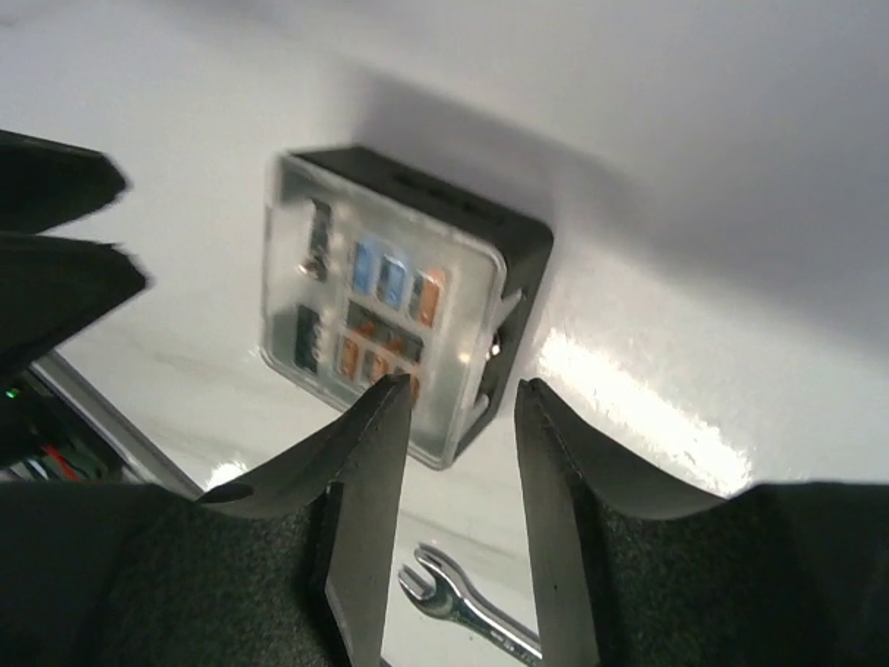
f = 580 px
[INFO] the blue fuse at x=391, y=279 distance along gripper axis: 4 centimetres.
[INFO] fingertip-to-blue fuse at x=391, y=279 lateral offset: Left: 2 centimetres.
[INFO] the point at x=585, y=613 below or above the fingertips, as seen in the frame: Below.
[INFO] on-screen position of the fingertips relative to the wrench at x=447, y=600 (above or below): Above.
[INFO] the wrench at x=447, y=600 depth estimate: 26 centimetres.
